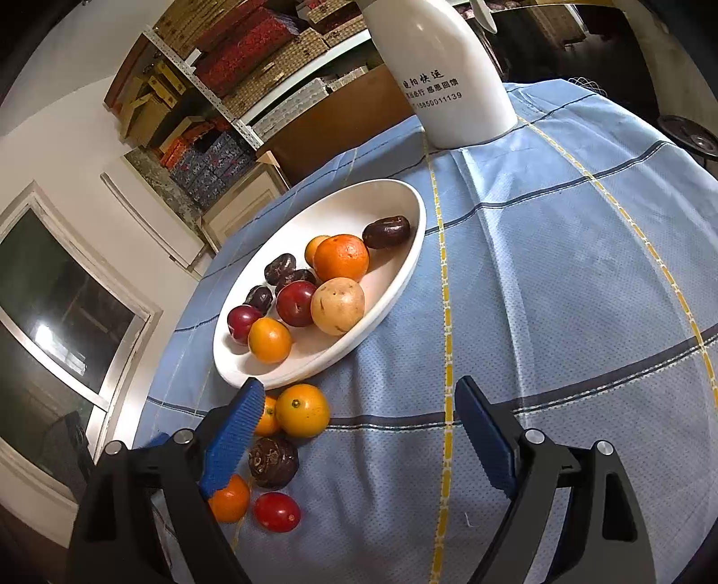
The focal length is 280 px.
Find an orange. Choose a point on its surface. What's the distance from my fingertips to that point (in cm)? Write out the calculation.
Where the fingertips would meet: pixel (363, 382), depth ≈ 12.9 cm
Orange: pixel (340, 256), depth ≈ 21.5 cm
Forward = object depth − fingertip depth = 21.5 − 12.9 = 8.6 cm
Right of the fingertips ≈ -1.7 cm
Down from the fingertips ≈ -7.5 cm
Total distance = √(forward² + right² + down²) = √(8.6² + (-1.7)² + (-7.5)²) = 11.5 cm
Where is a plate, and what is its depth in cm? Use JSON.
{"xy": [352, 207], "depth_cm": 32.1}
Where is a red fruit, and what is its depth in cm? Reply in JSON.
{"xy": [240, 319], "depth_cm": 25.1}
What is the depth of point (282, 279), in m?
0.275
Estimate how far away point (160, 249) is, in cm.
121.4
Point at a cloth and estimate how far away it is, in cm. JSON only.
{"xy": [582, 303], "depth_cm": 12.2}
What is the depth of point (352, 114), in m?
0.947
